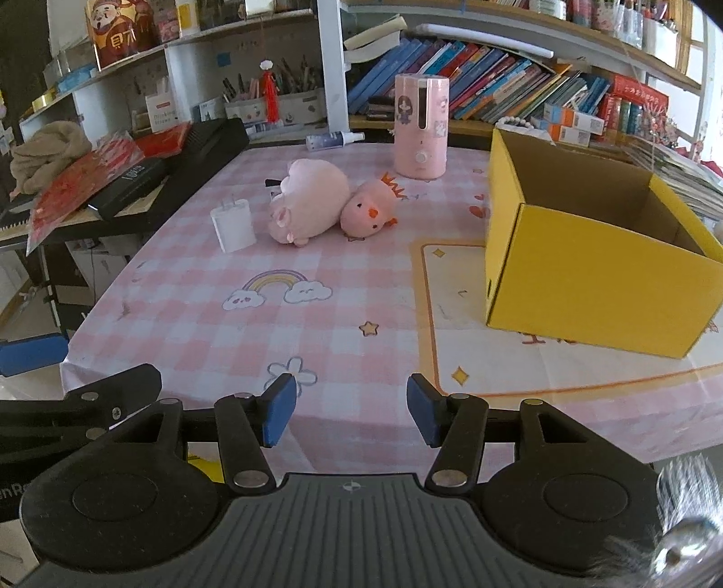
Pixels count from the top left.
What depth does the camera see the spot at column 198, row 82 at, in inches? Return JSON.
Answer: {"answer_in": 28.7}
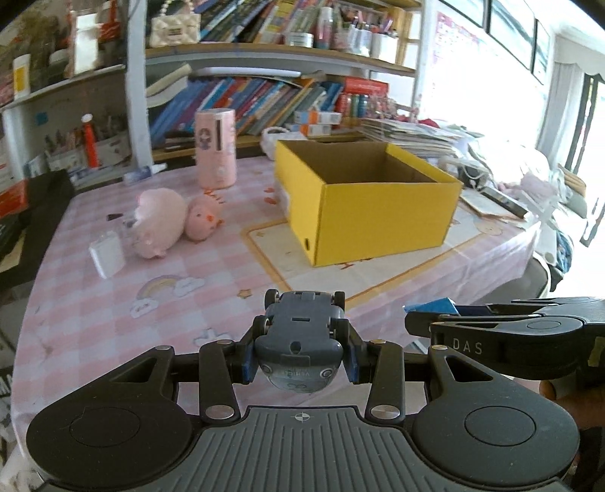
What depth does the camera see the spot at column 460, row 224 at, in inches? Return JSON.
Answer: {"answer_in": 20.7}
